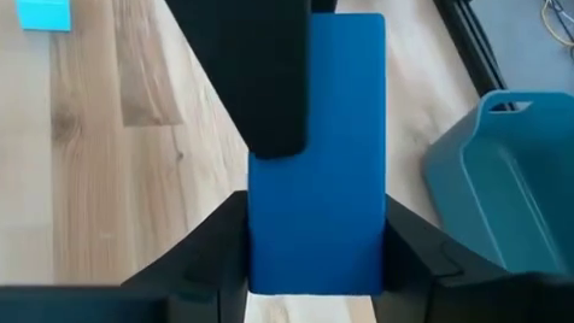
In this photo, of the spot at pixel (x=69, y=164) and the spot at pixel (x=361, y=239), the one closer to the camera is the spot at pixel (x=361, y=239).
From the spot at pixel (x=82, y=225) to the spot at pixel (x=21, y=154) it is 58 mm.
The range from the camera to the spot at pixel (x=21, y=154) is 224 mm.
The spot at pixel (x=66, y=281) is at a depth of 211 mm.
